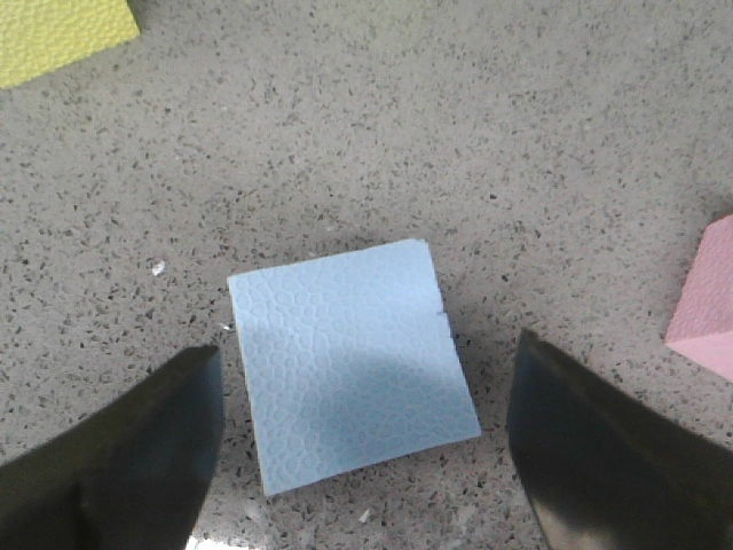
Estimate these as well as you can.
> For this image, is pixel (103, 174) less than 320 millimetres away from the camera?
yes
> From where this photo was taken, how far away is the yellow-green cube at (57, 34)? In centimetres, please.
22.3
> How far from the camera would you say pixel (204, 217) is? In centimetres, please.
22.5
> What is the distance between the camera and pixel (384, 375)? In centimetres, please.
15.5
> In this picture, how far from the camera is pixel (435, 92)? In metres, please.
0.253
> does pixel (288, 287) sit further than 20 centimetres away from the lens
no
